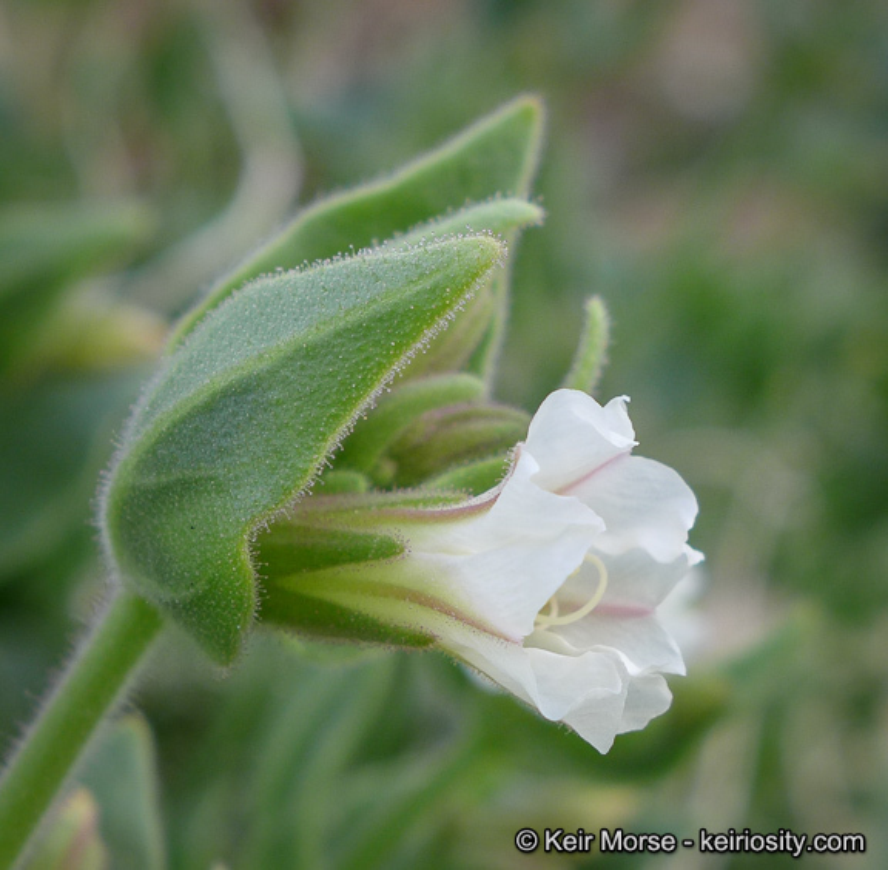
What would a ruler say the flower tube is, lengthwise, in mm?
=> 15
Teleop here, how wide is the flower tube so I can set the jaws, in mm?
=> 10
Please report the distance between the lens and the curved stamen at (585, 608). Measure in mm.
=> 57
